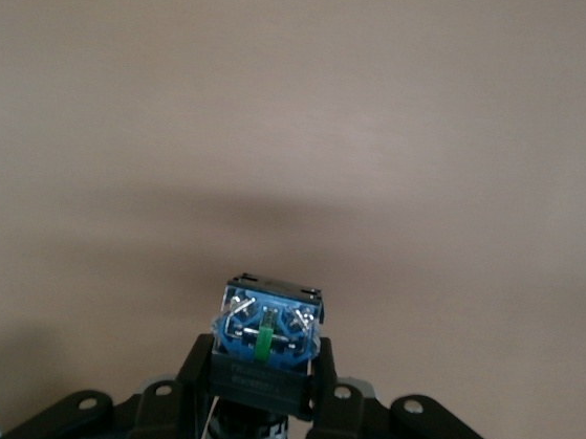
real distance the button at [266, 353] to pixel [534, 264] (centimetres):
38.4
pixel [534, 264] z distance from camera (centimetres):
41.6
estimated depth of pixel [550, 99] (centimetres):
39.5
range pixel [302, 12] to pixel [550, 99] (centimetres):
25.9
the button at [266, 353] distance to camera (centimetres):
13.2
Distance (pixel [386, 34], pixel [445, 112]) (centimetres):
9.6
